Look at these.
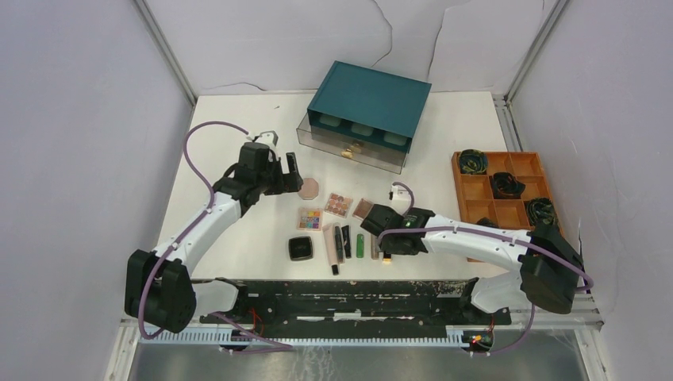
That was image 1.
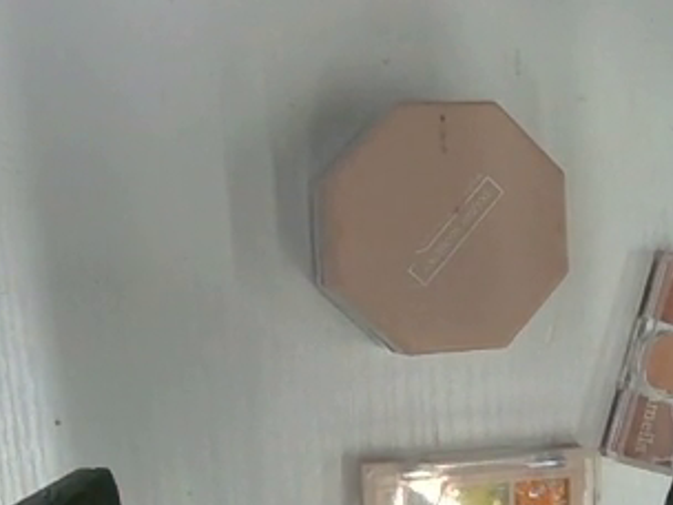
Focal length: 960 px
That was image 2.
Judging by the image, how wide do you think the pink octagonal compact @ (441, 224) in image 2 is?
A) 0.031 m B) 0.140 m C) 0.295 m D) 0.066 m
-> D
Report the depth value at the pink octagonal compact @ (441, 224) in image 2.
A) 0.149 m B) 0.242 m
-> B
